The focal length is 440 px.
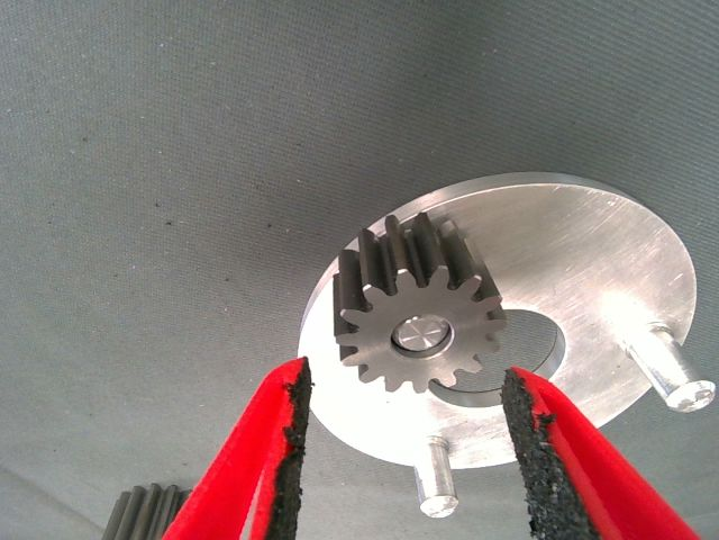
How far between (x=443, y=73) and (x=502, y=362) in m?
0.106

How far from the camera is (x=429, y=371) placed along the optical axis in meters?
0.112

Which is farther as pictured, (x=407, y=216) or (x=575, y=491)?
(x=407, y=216)

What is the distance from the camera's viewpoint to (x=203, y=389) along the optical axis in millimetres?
160

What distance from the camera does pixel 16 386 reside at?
152 millimetres

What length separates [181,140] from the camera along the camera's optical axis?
10.6 centimetres

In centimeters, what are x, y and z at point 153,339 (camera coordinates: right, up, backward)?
(-7.1, -2.1, -14.3)

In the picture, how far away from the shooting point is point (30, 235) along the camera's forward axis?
118 mm

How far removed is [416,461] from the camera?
6.97 inches

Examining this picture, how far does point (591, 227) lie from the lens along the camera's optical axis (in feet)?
0.397

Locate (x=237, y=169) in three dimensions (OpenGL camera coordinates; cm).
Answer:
(-3.3, 2.7, -11.1)

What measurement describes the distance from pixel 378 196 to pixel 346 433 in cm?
10.0

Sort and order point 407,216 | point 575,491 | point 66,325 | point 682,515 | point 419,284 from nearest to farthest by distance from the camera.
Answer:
1. point 575,491
2. point 419,284
3. point 407,216
4. point 66,325
5. point 682,515

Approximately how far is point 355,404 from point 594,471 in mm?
105

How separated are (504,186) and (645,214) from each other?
43 mm

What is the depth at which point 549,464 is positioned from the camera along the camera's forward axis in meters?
0.072

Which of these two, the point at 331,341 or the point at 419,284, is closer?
the point at 419,284

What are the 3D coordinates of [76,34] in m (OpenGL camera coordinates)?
(-0.061, 0.051, -0.091)

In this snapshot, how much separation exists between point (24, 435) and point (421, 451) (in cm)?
15.6

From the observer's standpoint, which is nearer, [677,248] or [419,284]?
[419,284]

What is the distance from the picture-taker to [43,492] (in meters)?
0.191

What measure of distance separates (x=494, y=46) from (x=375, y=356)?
0.077 m

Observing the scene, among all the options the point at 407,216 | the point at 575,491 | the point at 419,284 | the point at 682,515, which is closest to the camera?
the point at 575,491
